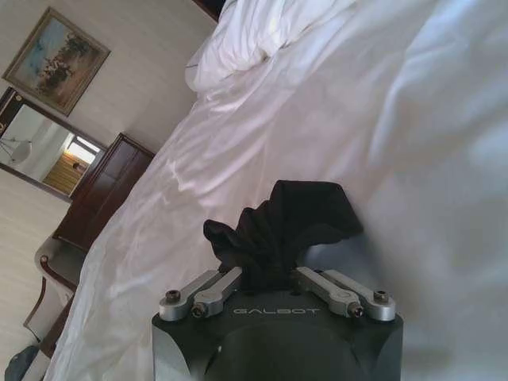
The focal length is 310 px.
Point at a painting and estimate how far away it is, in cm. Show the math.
Location: (59, 59)
Opposite edges: (35, 96), (79, 29)
Span in the image = sqrt((79 - 35)^2 + (96 - 29)^2) = 80 px
True span: about 77.5 cm
Distance = focal length * true span / span in the image = 310 * 77.5 / 80 = 300.3 cm
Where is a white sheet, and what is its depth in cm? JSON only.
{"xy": [385, 105], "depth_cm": 24.1}
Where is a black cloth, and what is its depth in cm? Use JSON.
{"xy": [304, 214], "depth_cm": 21.7}
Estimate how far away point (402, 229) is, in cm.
18.4
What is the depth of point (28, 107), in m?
2.95
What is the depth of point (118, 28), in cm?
308.6
